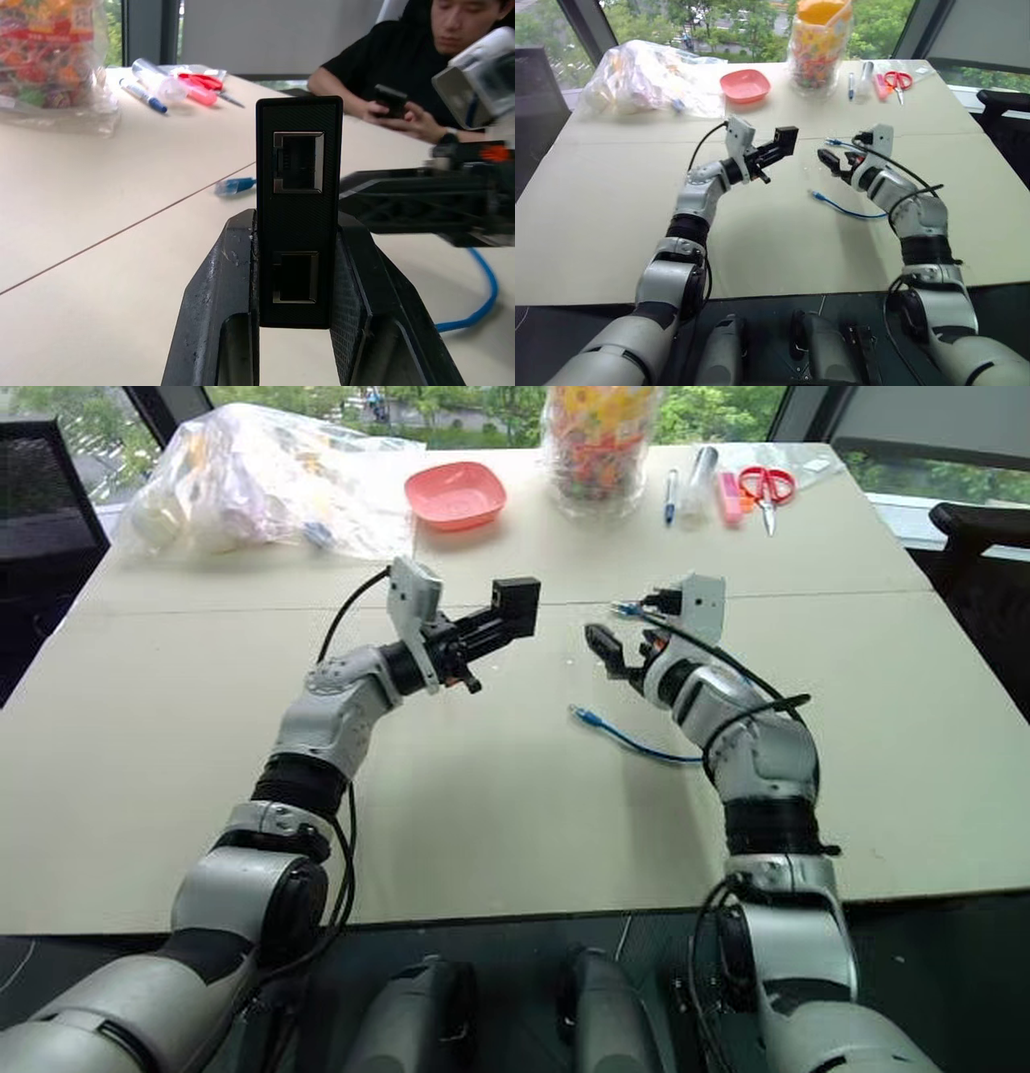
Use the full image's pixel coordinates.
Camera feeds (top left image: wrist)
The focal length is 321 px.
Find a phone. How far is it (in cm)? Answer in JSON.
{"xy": [390, 100], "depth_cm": 74.3}
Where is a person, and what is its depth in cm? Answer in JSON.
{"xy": [419, 61], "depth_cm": 88.3}
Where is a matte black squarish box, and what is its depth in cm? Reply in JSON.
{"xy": [299, 211], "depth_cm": 7.8}
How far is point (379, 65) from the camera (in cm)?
93.6
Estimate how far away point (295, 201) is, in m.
0.078
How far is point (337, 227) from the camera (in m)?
0.080
